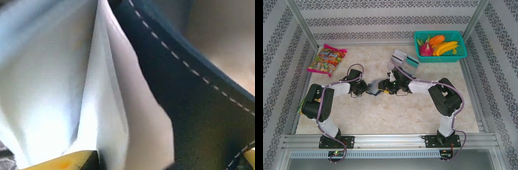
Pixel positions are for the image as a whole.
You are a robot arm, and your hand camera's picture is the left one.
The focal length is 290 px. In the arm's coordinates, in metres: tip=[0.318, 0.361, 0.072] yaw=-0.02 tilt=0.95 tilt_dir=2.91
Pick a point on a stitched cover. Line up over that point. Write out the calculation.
Stitched cover: pixel (202, 117)
Going straight down, the gripper lands at: (167, 164)
Offset right in the image ≈ 0.014 m
Offset up in the image ≈ 0.022 m
Image right, in the arm's axes = (cos(yaw), sin(yaw)) = (cos(-0.02), sin(-0.02)) = (1.000, -0.020)
Image up, in the arm's axes = (-sin(yaw), cos(yaw)) = (0.020, 1.000)
Move = offset right × image right + offset up × image up = 0.014 × (1.000, -0.020) + 0.022 × (0.020, 1.000) = (0.014, 0.022) m
New position = tip + move = (0.318, 0.361) + (0.014, 0.022) = (0.332, 0.383) m
Distance to move = √(0.014² + 0.022²) = 0.026 m
Lined up before the move (within 0.02 m)? 0.026 ≥ 0.02, so no
